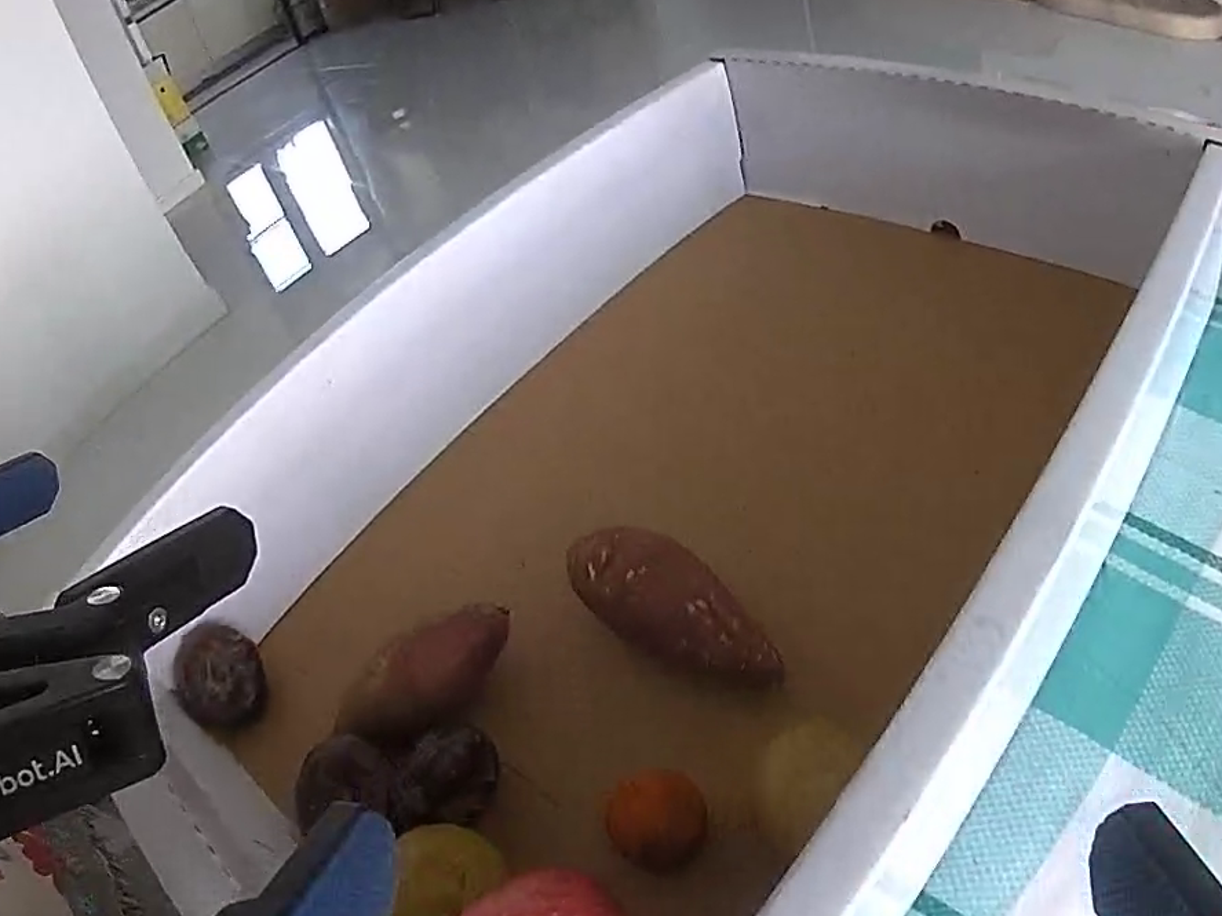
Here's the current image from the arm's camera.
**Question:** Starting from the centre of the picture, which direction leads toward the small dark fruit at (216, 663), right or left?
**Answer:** left

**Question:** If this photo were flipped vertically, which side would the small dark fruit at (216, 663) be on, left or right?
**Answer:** left

